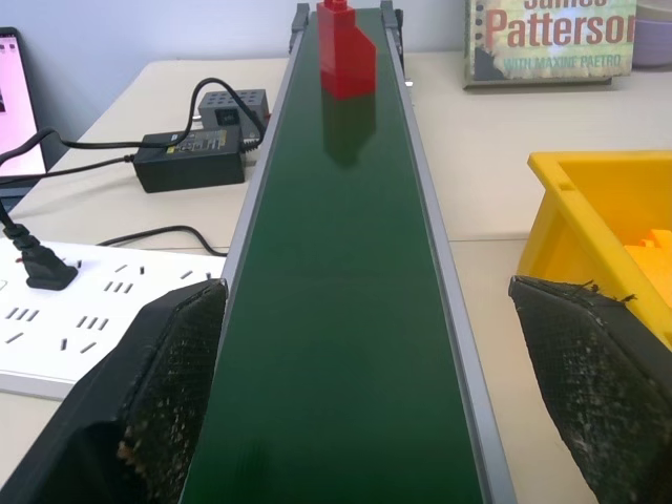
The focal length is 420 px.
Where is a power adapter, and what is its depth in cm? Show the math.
Pixel: (206, 160)
Opposite edges: (134, 165), (241, 153)
Span in pixels = sqrt((241 - 134)**2 + (165 - 153)**2) = 108 px
True span ~ 9.1 cm
Distance = focal length * true span / span in pixels = 420 * 9.1 / 108 = 35.4 cm
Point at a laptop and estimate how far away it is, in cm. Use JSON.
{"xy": [17, 116], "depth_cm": 63.2}
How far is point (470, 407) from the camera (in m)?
0.122
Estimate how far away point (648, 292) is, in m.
0.142
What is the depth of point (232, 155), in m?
0.351
